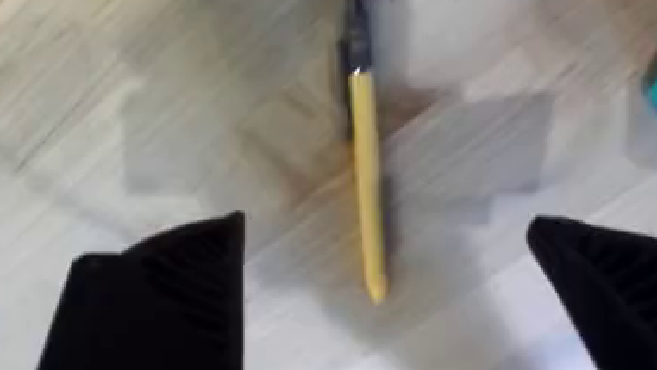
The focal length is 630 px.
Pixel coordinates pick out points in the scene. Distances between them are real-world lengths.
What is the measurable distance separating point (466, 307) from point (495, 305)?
0.015 meters

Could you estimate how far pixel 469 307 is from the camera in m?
0.323

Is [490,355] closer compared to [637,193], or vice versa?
[637,193]

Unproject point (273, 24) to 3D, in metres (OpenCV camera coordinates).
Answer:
(-0.023, -0.066, 0.257)

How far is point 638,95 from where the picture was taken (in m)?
0.293

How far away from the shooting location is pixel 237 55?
10.20 inches

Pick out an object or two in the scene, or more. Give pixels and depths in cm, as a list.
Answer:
- pen [364,176]: 27.9 cm

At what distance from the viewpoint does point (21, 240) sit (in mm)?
275

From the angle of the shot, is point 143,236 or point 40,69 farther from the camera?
point 143,236

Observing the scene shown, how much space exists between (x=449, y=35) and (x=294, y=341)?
0.535ft

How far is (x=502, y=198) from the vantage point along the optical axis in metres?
0.302

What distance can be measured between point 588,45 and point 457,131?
63mm

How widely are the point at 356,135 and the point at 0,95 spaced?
0.152 metres

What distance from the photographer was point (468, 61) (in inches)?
10.84

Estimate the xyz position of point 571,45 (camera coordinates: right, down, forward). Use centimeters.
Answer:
(10.1, -5.9, 28.0)

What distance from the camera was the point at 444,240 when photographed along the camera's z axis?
306 millimetres

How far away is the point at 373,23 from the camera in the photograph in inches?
10.36

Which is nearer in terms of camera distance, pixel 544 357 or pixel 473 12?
pixel 473 12
